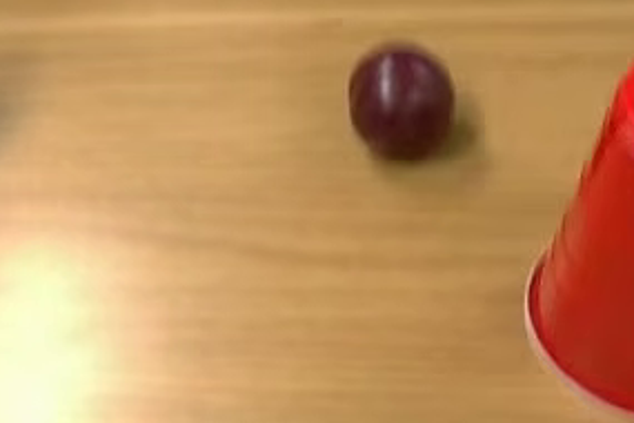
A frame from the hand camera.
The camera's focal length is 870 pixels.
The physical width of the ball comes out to 48 millimeters.
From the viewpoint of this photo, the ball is 392 millimeters away.
